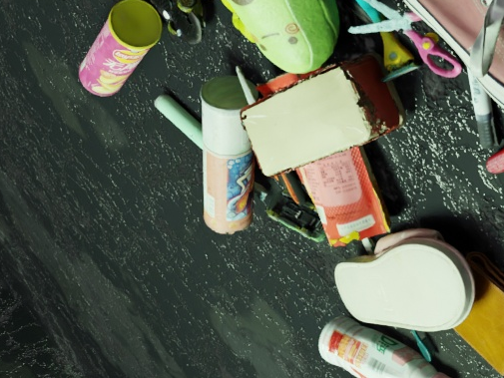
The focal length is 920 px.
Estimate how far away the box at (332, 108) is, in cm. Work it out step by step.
Opposite edges: (247, 136), (393, 86)
Actual span across the view ≈ 15.9 cm
Apparent span = √((393 − 247)² + (136 − 86)²) = 154 px
Distance = focal length × actual span ÷ apparent span = 920 × 15.9 ÷ 154 = 95.0 cm
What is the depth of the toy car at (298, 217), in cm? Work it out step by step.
Opposite edges: (263, 201), (324, 233)
Actual span across the view ≈ 9.0 cm
Apparent span = √((324 − 263)² + (233 − 201)²) = 69 px
Distance = focal length × actual span ÷ apparent span = 920 × 9.0 ÷ 69 = 120.0 cm
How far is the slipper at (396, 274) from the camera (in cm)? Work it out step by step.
Opposite edges: (335, 280), (474, 281)
Actual span across the view ≈ 16.1 cm
Apparent span = √((474 − 335)² + (281 − 280)²) = 139 px
Distance = focal length × actual span ÷ apparent span = 920 × 16.1 ÷ 139 = 106.6 cm
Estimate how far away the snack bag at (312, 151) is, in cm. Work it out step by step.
Opposite edges: (335, 64), (333, 247)
Actual span across the view ≈ 20.9 cm
Apparent span = √((335 − 333)² + (247 − 64)²) = 183 px
Distance = focal length × actual span ÷ apparent span = 920 × 20.9 ÷ 183 = 105.1 cm
